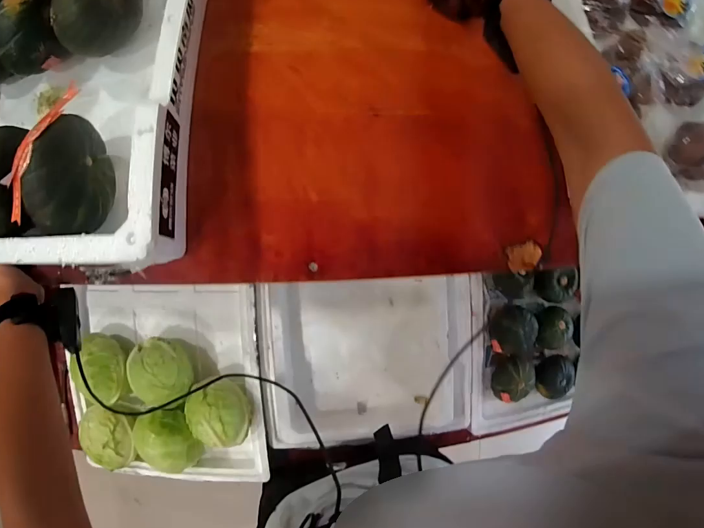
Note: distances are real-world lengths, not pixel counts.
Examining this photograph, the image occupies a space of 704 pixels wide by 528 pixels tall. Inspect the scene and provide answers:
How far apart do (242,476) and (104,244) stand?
64.8 cm

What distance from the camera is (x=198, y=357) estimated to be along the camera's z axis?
0.79 meters

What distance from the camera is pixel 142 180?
10.72 inches

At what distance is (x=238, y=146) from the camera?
392 mm

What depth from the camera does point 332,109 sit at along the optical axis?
40.6cm

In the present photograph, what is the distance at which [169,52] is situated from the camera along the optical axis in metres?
0.29

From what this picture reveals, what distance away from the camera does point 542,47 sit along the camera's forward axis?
250 millimetres

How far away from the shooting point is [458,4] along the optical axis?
39.7 centimetres

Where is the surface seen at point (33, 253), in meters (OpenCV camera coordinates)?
(-0.270, -0.003, 0.256)

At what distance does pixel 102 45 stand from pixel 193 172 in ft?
0.58

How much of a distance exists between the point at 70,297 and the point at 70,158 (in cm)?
16.0

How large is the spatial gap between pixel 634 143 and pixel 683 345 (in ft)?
0.47

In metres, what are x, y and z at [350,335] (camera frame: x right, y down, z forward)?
(-0.004, 0.148, 0.812)

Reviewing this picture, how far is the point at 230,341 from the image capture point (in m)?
0.80

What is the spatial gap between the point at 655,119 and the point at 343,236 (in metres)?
0.52

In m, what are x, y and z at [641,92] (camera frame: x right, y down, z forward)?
(0.317, -0.183, 0.320)

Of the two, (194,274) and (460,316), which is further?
(460,316)

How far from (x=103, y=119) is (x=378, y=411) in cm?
73.2

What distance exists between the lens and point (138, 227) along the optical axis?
27.3cm

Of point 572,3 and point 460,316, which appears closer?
point 572,3
